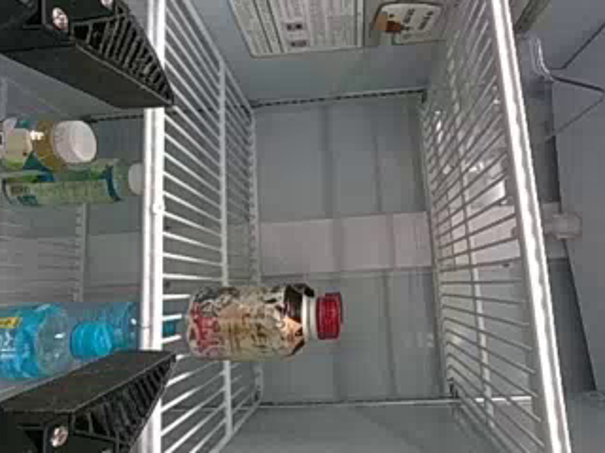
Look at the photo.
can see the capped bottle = yes
